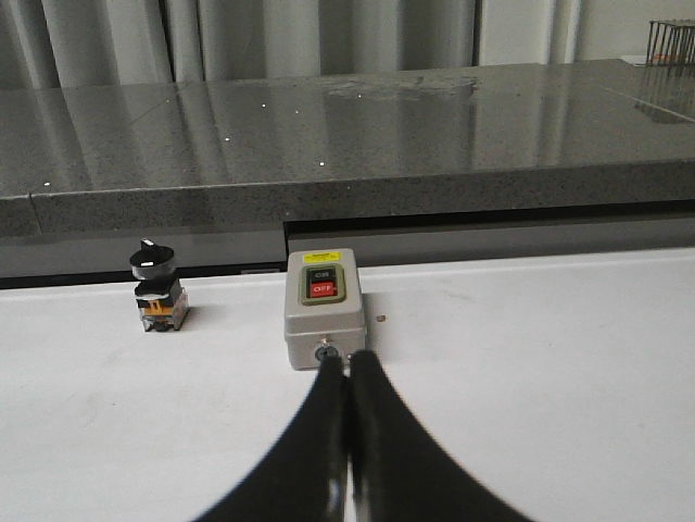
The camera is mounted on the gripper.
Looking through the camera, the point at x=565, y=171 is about 485 millimetres away.
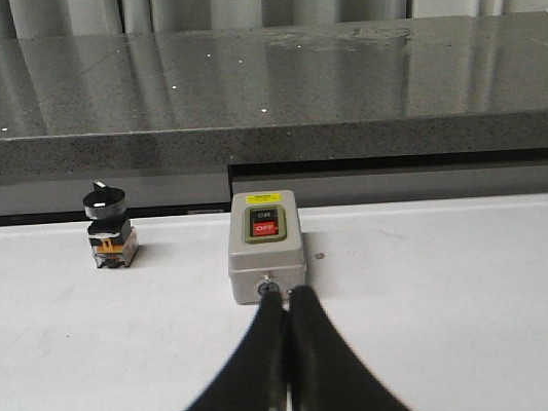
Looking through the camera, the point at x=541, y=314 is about 372 millimetres away.
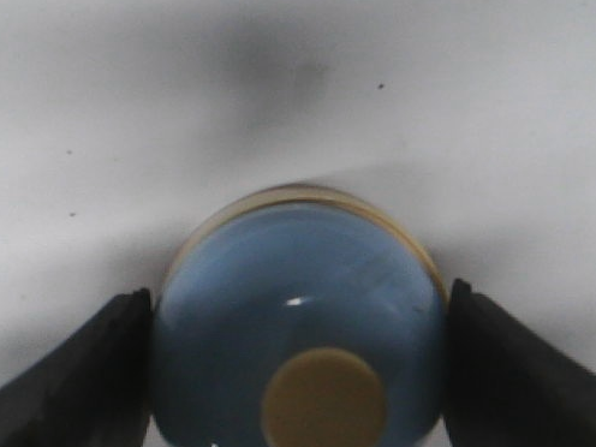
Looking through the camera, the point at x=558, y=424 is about 79 millimetres away.
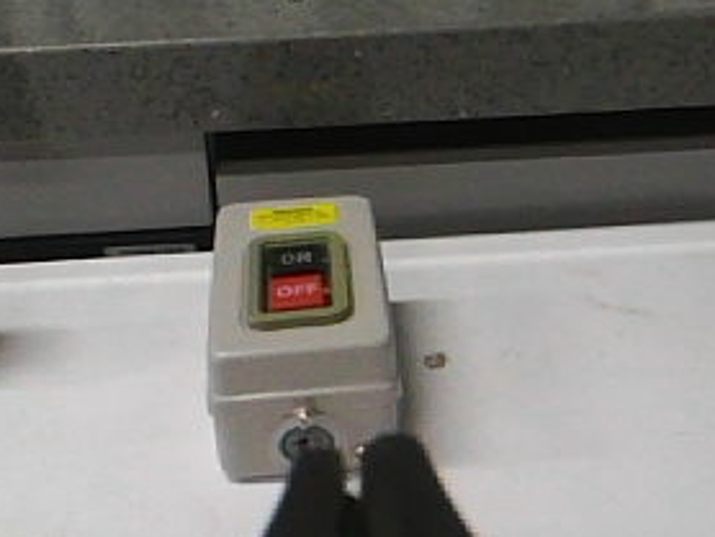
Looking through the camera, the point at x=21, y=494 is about 403 millimetres away.
